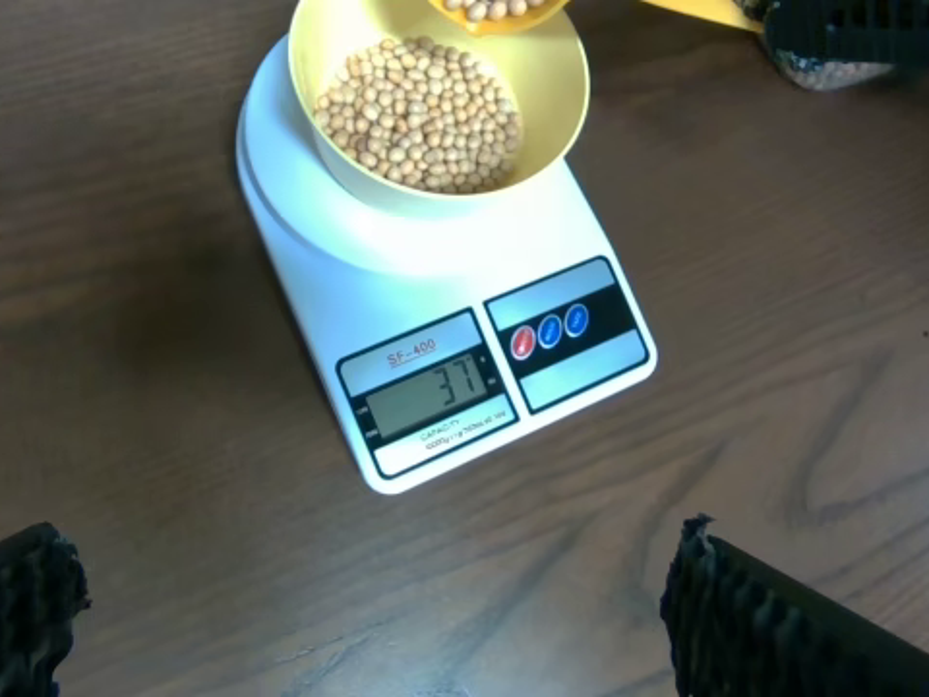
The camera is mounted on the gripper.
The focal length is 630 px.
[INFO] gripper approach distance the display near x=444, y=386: 0.17 m
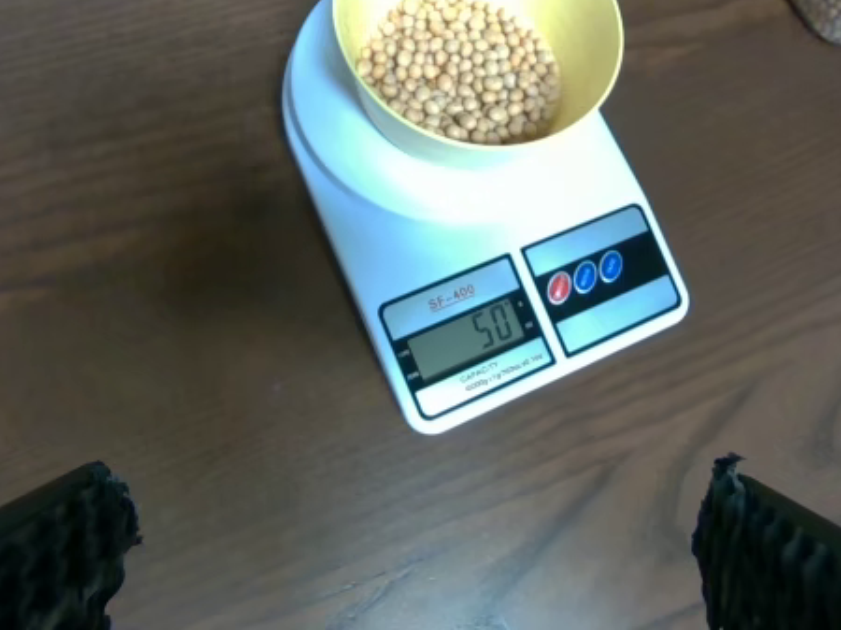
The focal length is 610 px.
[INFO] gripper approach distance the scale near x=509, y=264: 0.19 m
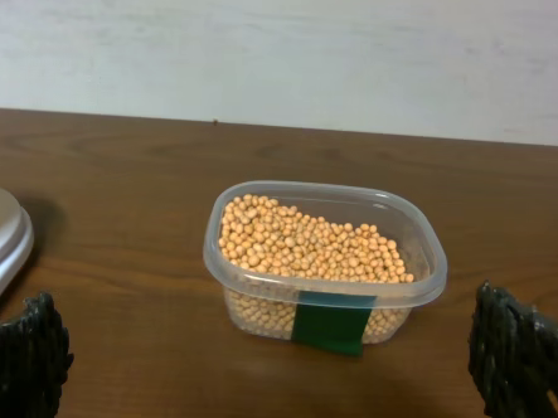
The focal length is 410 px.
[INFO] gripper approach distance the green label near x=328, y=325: 0.13 m
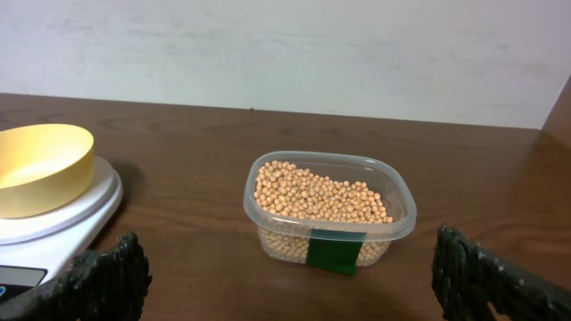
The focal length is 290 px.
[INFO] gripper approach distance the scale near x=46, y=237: 0.14 m
